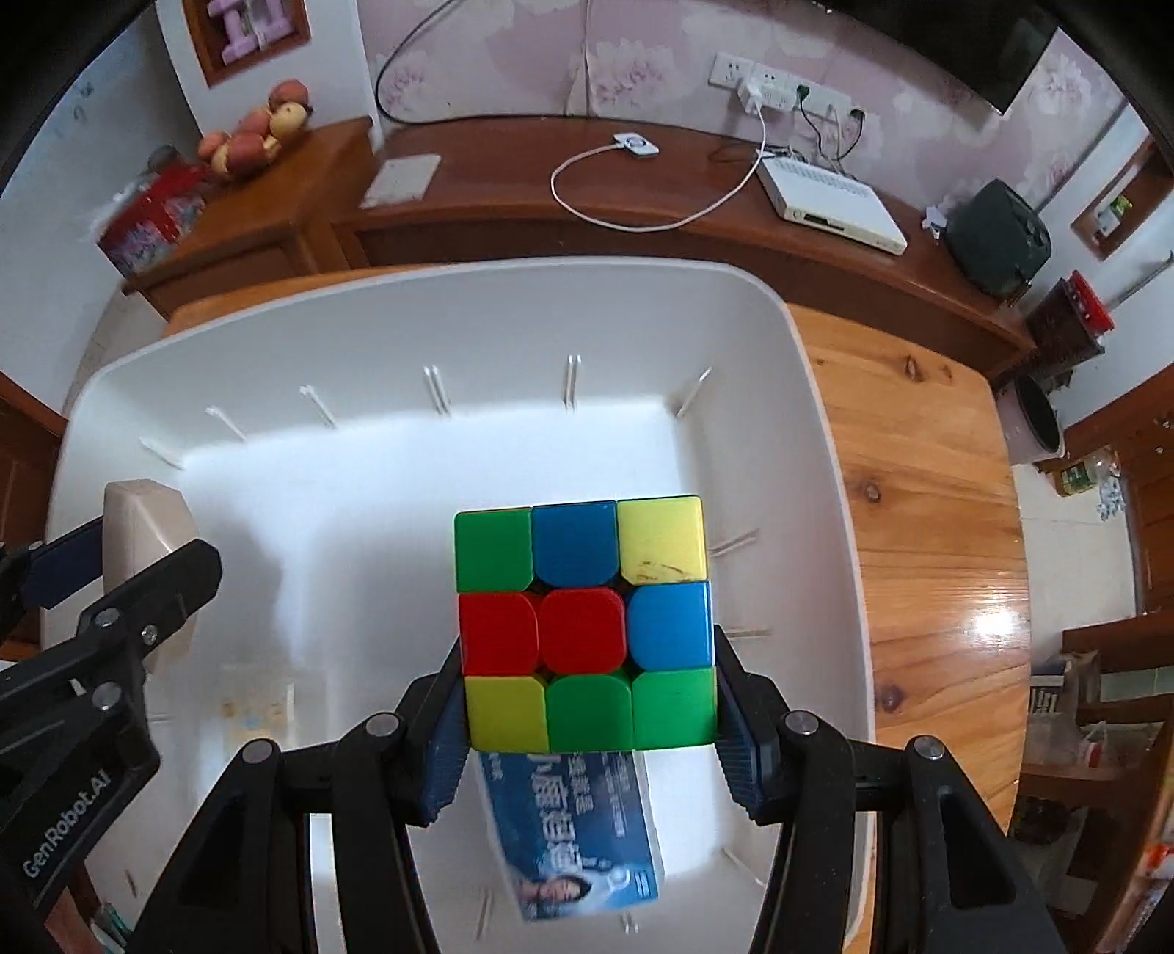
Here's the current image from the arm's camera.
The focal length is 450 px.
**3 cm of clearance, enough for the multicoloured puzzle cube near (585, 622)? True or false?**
False

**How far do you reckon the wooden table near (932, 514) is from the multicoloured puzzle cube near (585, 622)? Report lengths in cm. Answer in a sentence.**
A straight line from the wooden table near (932, 514) to the multicoloured puzzle cube near (585, 622) would be 24.4 cm long.

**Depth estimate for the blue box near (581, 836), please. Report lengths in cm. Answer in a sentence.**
The estimated depth of the blue box near (581, 836) from the camera is 13.0 cm.

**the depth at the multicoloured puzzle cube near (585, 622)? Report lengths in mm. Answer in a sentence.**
Looking through the camera, the multicoloured puzzle cube near (585, 622) is about 89 mm away.

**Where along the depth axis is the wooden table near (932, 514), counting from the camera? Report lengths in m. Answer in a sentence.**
From where the picture was taken, the wooden table near (932, 514) is about 0.218 m away.

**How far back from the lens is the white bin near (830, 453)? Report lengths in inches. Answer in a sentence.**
The camera sees the white bin near (830, 453) at a depth of 4.7 in.

